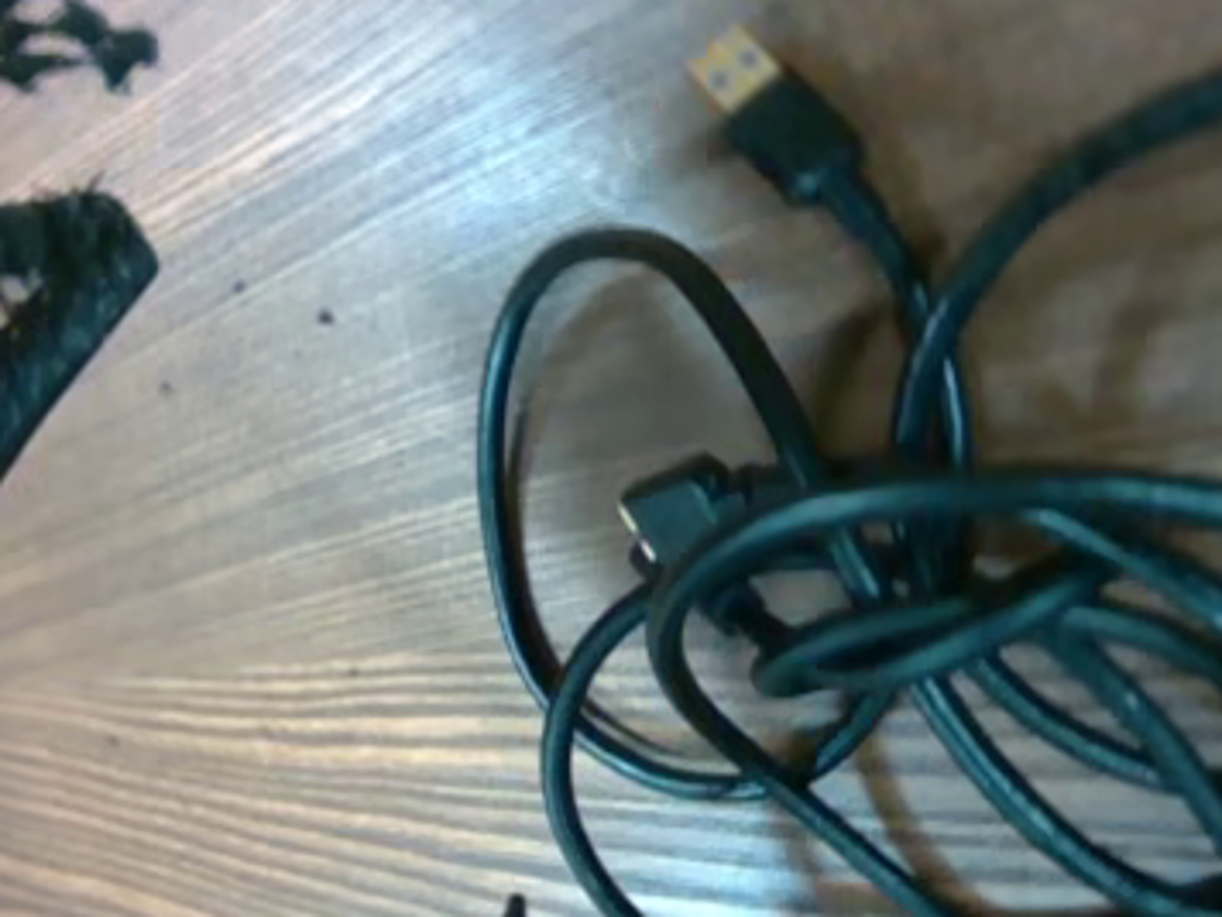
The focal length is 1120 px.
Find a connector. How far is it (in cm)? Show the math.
Position in the image: (787, 132)
Edges: (742, 150), (807, 84)
Span in the image = sqrt((807 - 742)**2 + (150 - 84)**2) = 93 px
Real span ~ 1.5 cm
Depth = focal length * real span / span in the image = 1120 * 1.5 / 93 = 18.1 cm
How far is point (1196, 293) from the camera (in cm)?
15.7
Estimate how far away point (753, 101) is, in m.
0.18
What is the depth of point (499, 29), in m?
0.22
